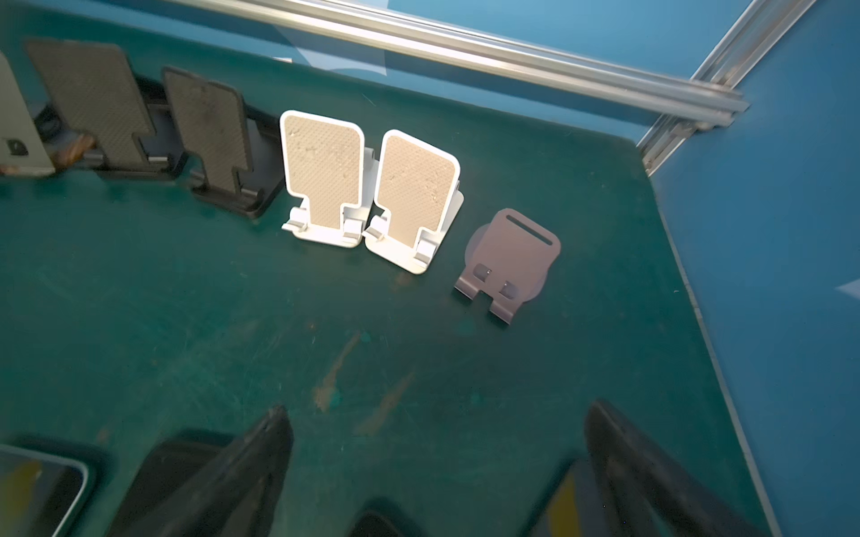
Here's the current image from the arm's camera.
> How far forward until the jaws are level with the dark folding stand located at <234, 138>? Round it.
8 inches
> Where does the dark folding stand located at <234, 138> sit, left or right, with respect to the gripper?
left
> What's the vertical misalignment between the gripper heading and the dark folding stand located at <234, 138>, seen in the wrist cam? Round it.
up: 2 inches
